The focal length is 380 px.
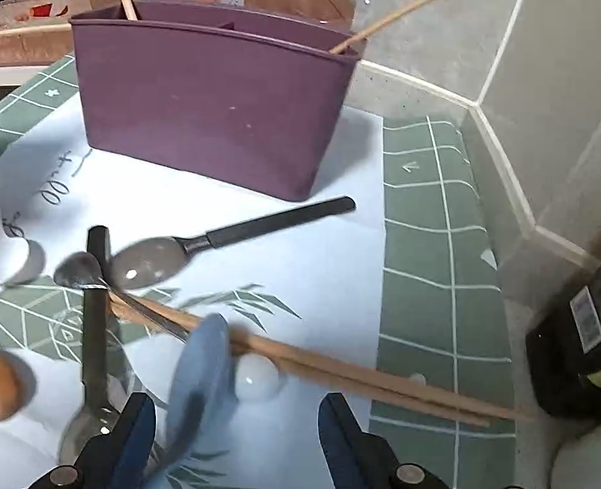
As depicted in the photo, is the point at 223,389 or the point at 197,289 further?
the point at 197,289

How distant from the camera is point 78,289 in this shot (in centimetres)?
17.4

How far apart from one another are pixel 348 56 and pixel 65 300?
0.195 m

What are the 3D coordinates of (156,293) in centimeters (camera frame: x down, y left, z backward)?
(2.4, 7.4, -18.4)

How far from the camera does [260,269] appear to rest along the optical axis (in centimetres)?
21.1

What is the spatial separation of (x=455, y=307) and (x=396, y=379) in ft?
0.226

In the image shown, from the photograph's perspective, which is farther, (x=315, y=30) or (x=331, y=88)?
(x=315, y=30)

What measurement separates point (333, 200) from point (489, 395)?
0.521ft

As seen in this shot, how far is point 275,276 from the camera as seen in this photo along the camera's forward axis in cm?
20.9

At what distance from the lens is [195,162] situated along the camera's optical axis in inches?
9.72

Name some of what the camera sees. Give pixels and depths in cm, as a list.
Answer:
- purple utensil holder [214,98]: 21.3 cm
- blue spoon [199,370]: 14.2 cm

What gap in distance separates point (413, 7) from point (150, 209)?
22.1 cm

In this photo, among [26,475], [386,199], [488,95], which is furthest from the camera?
[488,95]

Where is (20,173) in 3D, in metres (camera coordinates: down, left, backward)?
(-0.061, 0.201, -0.223)

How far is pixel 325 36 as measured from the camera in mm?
243

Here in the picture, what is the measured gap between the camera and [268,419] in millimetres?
152

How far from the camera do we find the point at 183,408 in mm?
136

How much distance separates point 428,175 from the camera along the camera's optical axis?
0.299 m
